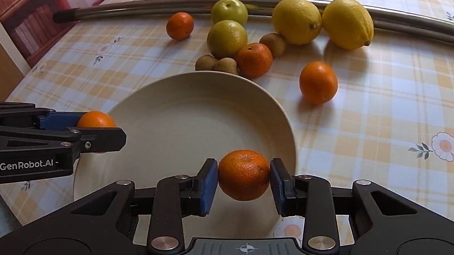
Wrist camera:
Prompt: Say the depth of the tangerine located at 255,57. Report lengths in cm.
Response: ~27.0 centimetres.

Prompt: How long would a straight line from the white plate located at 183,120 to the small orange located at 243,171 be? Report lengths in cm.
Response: ~14.1 centimetres.

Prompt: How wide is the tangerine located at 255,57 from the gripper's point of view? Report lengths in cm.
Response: ~3.7 centimetres.

